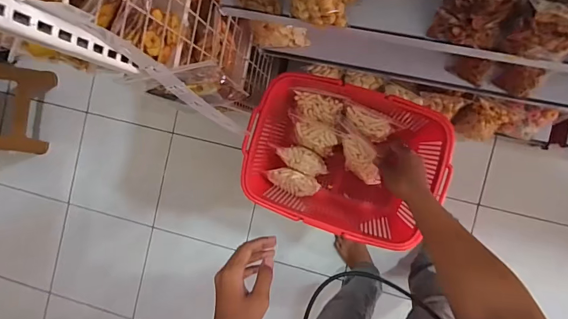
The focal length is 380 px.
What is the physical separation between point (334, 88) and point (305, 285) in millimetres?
965

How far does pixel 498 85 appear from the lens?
869mm

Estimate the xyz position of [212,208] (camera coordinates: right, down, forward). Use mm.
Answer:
(-336, 229, 1799)

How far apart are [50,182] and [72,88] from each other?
0.45 m

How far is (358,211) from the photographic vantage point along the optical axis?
38.69 inches

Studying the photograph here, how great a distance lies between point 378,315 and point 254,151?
2.632 ft

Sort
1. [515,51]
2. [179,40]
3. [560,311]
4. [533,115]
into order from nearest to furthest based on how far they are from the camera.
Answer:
[515,51] < [179,40] < [533,115] < [560,311]

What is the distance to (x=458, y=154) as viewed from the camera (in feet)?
4.87

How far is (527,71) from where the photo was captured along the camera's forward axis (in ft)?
2.68

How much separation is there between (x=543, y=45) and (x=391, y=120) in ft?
1.12

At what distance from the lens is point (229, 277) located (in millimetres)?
548

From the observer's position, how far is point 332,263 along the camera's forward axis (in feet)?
4.91

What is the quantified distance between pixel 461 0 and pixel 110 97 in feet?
5.15

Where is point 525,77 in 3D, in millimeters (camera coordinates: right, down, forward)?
(530, -181, 827)

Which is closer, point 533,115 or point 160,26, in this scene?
point 160,26

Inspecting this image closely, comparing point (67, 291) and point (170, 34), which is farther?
point (67, 291)

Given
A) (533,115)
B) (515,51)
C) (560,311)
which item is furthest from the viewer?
(560,311)

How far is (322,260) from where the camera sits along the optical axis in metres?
1.50

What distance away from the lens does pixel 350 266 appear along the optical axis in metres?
1.46

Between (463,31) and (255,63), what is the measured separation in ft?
2.18

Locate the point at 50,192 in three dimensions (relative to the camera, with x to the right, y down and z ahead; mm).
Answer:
(-1068, 151, 1752)

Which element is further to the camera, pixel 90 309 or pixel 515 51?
pixel 90 309

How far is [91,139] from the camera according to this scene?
1758 mm
